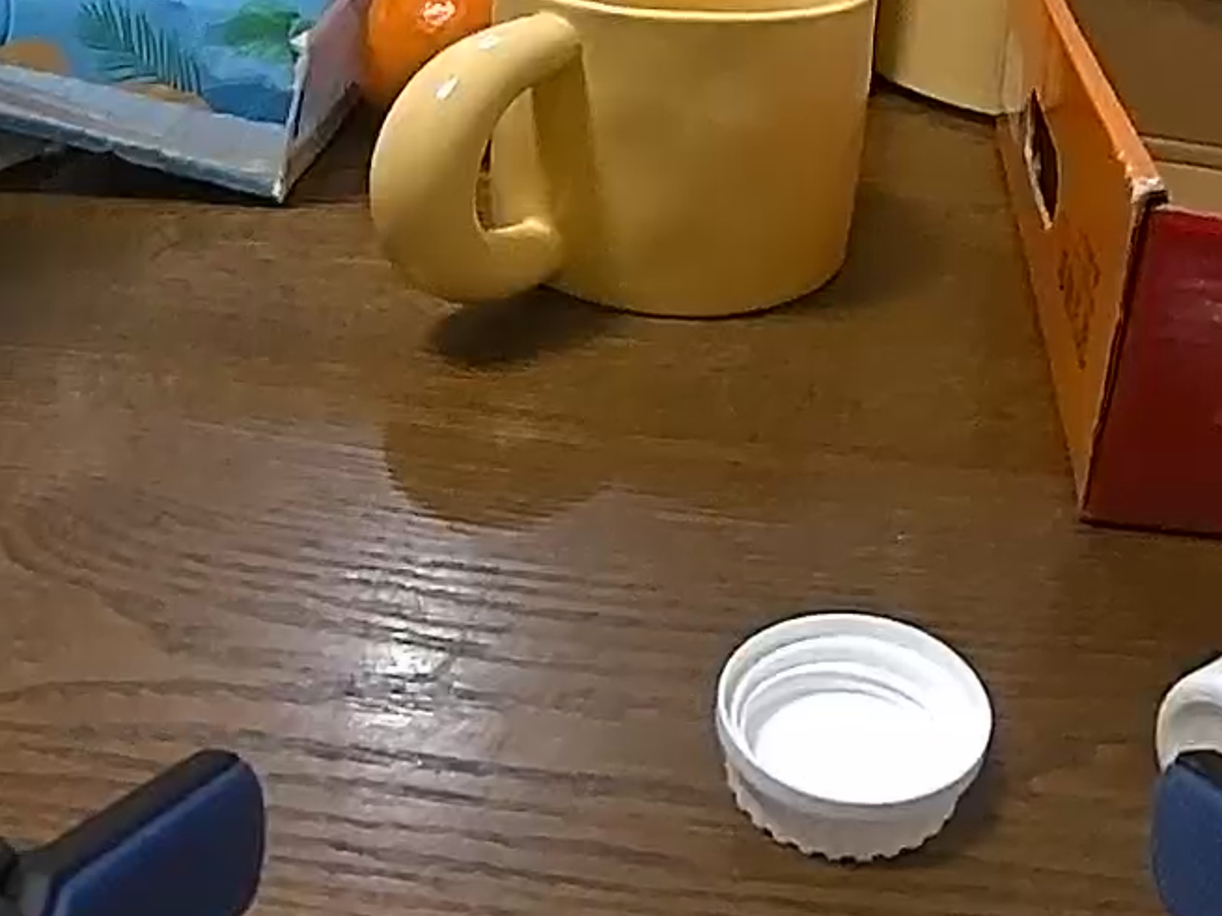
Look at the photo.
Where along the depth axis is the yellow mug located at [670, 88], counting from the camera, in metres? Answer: 0.308 metres
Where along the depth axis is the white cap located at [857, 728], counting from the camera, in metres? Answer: 0.208 metres
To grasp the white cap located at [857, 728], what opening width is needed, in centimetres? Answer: 4.1 centimetres
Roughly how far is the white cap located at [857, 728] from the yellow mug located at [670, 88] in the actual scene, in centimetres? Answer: 16.0 centimetres
